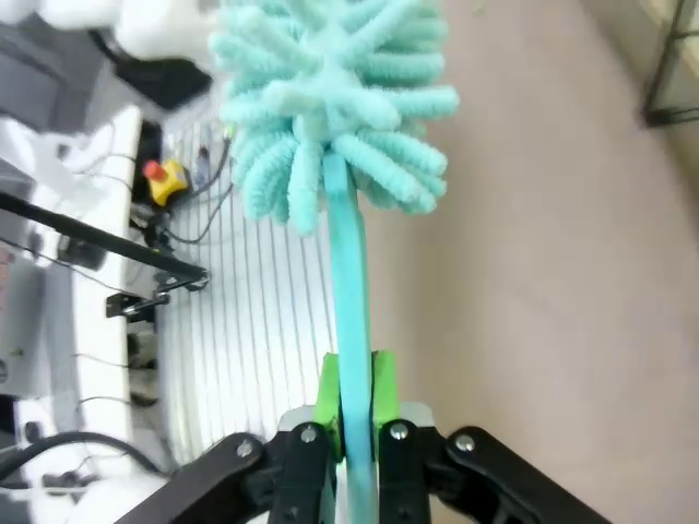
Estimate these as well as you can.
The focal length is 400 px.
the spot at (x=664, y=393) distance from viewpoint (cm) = 32
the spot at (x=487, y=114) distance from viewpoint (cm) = 47
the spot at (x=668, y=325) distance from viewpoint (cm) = 33
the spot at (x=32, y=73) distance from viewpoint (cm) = 212
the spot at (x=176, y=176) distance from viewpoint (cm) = 80
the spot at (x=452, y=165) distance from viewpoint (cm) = 47
